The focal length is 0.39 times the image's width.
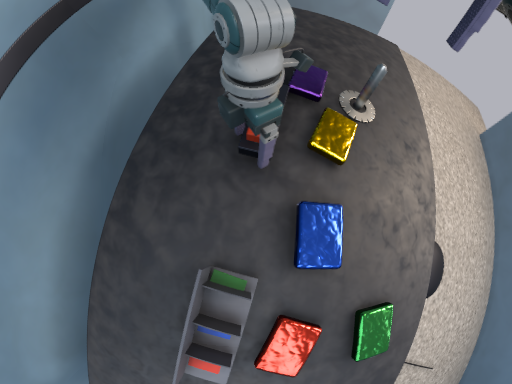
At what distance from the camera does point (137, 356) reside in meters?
0.239

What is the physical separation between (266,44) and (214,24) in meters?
0.050

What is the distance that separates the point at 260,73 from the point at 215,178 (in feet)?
0.697

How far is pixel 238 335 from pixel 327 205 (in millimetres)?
242

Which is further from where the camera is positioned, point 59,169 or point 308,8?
point 308,8

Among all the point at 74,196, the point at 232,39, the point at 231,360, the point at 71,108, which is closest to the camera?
the point at 232,39

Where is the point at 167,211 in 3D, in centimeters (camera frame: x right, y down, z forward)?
(-15.5, 3.4, 32.2)

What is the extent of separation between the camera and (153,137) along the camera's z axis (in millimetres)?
362

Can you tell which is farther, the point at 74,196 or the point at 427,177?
the point at 74,196

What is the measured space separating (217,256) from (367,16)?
7.003 feet

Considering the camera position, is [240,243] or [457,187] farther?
[457,187]

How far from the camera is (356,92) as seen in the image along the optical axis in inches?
16.17

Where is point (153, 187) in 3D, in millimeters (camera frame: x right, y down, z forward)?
(-190, -8, 333)

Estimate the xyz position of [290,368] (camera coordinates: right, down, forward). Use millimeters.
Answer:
(56, 289, 229)

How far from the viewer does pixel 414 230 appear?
12.78 inches

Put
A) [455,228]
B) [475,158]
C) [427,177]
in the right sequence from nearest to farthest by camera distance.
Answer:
1. [427,177]
2. [455,228]
3. [475,158]

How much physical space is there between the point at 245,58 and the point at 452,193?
2.023m

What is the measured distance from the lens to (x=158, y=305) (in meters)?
0.275

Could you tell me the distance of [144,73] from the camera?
675mm

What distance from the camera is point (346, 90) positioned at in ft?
1.345

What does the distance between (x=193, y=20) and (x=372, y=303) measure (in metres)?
1.446

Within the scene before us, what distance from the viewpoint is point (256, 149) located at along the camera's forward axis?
1.089 feet

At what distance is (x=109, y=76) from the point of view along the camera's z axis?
49.4 centimetres
